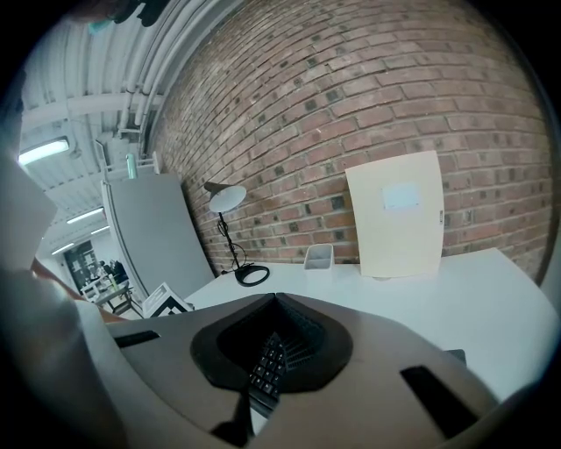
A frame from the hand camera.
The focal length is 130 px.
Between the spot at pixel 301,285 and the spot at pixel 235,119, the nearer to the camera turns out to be the spot at pixel 301,285.
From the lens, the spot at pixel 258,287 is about 484 mm away.
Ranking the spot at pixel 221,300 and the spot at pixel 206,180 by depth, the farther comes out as the spot at pixel 206,180.
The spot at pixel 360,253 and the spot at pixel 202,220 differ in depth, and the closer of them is the spot at pixel 360,253.
